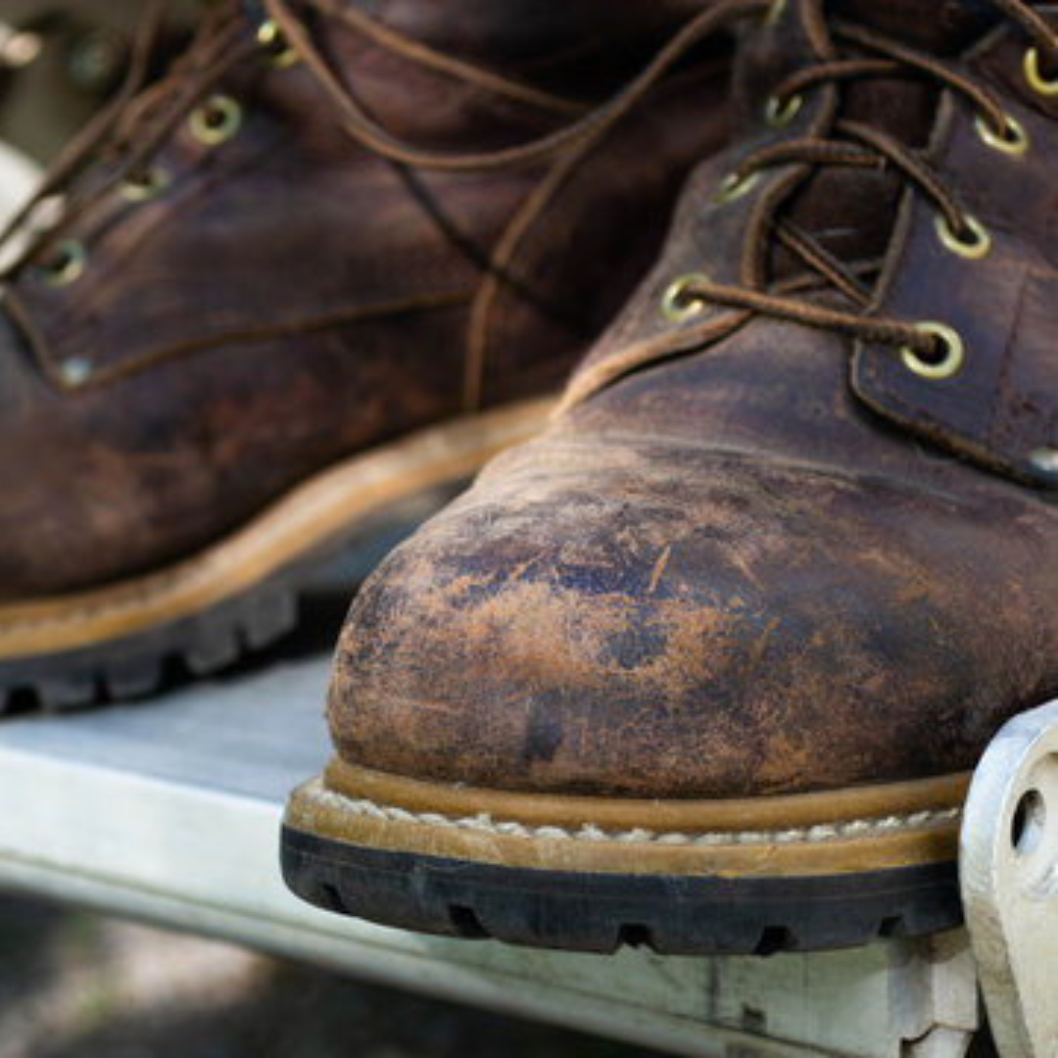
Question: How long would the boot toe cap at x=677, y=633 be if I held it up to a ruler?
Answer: 9.9 centimetres

